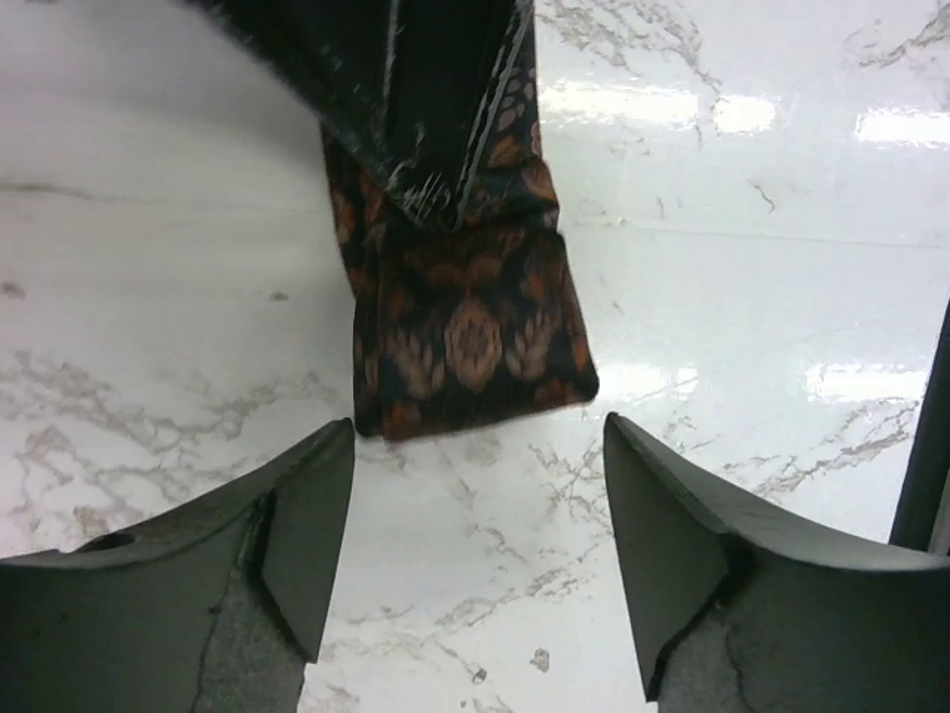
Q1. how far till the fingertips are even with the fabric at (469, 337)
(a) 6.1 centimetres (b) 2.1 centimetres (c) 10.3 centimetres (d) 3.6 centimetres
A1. b

